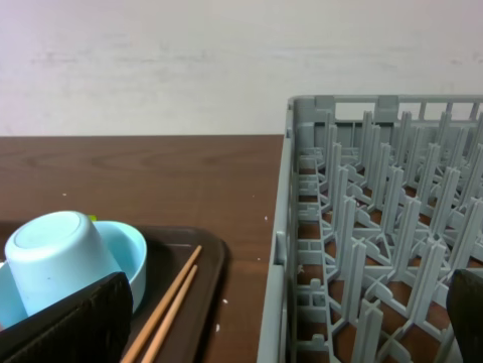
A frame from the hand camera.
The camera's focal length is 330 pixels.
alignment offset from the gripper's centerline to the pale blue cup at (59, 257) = left by 15.8 cm and down by 7.4 cm
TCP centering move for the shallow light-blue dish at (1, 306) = left by 21.7 cm and down by 12.1 cm
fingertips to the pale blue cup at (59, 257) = 20.8 cm
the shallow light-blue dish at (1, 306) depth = 25.0 cm
